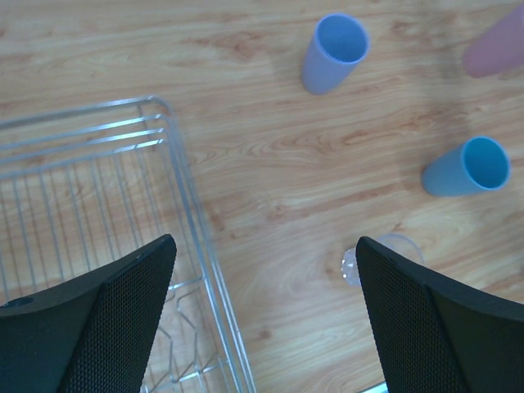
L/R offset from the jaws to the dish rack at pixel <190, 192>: 4.3 inches to the left.
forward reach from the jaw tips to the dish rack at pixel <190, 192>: 8.7 inches.
